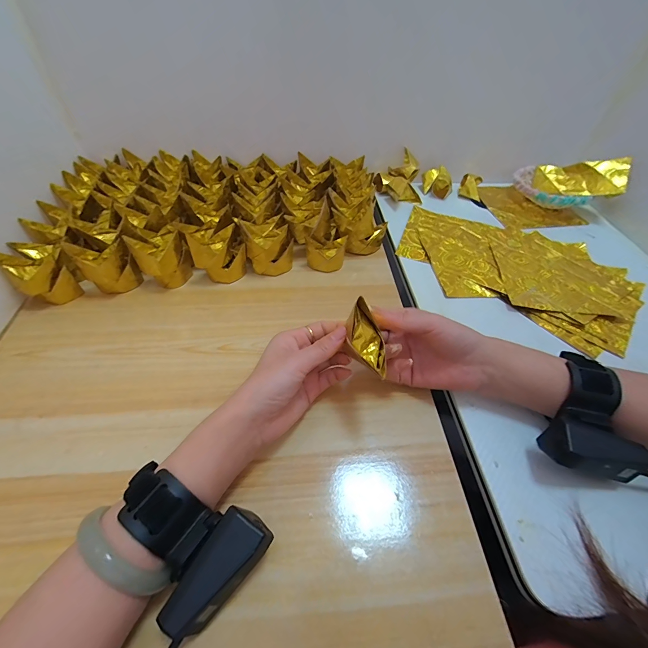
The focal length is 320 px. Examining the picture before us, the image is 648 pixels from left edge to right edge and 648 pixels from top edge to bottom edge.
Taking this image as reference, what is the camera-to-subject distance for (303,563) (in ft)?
0.753

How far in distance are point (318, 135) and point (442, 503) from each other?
0.613 meters

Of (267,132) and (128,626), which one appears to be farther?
(267,132)

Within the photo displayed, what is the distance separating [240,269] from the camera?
0.418m

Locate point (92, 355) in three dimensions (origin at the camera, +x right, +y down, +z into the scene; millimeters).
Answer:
(-243, 33, 337)

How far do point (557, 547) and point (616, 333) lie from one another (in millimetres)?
265

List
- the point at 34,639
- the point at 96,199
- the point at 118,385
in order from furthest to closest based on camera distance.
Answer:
the point at 96,199
the point at 118,385
the point at 34,639

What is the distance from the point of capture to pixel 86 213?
16.47 inches

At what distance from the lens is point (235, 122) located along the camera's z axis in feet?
2.028

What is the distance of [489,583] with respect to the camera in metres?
0.225

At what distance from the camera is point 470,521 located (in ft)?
0.820

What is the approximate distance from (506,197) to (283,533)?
619 mm

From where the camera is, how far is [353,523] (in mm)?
247

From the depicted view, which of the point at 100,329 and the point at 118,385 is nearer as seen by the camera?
the point at 118,385

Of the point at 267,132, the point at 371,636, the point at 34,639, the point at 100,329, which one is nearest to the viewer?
the point at 34,639

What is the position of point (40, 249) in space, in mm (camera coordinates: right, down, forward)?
(-335, -88, 379)

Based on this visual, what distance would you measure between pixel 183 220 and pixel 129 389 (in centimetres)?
25.6

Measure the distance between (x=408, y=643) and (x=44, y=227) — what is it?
0.542 meters

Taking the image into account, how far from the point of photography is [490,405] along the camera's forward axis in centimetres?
30.4

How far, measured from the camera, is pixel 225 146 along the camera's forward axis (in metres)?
0.642

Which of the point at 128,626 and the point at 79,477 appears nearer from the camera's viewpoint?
the point at 128,626

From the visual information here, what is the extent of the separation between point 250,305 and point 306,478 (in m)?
0.213

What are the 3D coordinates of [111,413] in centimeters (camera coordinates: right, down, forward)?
(-19.6, 8.3, 29.6)
